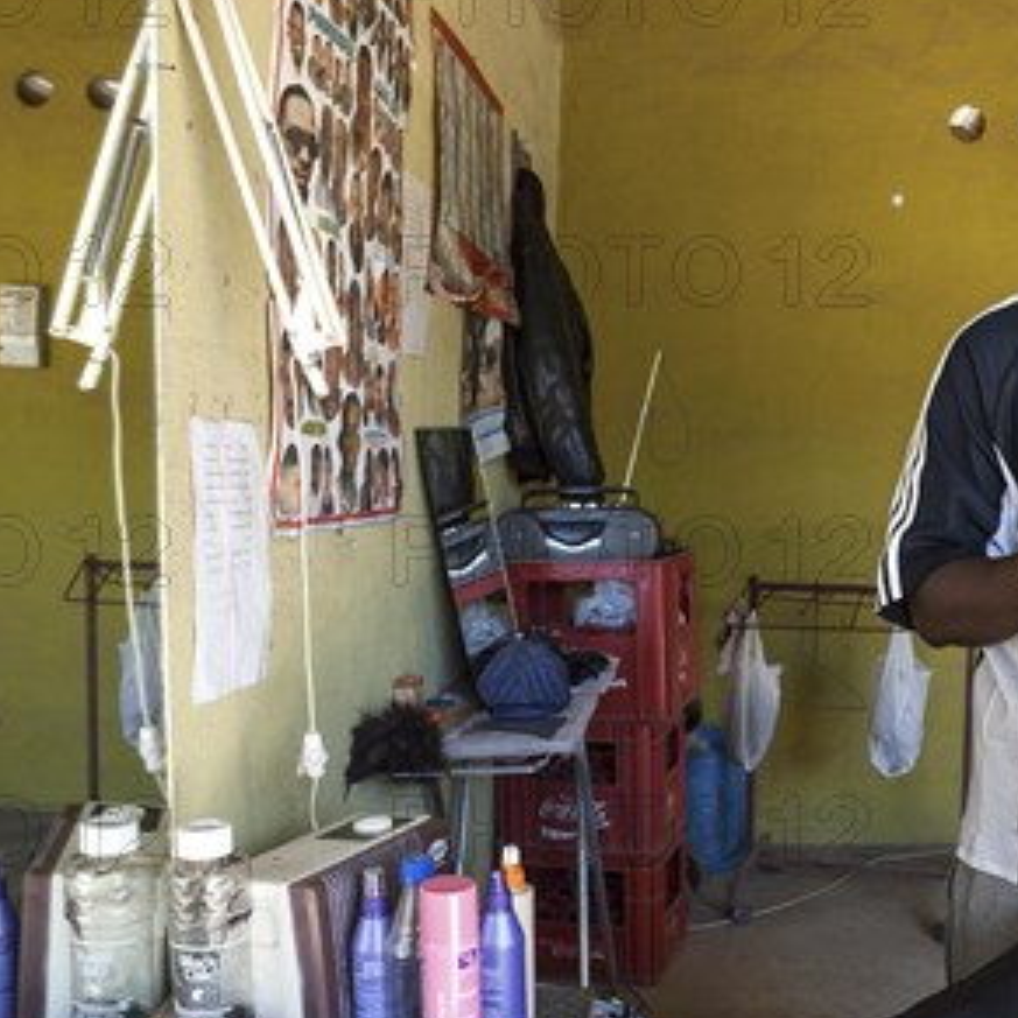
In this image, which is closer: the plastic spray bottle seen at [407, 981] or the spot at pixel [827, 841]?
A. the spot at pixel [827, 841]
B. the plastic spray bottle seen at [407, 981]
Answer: B
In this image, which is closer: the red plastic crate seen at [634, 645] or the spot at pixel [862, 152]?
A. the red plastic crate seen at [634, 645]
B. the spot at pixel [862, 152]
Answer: A
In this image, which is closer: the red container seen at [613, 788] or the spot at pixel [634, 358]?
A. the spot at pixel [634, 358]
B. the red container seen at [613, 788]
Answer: B
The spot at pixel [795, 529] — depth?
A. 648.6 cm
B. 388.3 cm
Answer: B
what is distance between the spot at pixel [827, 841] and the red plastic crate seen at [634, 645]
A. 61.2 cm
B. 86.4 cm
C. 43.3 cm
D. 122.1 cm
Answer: D
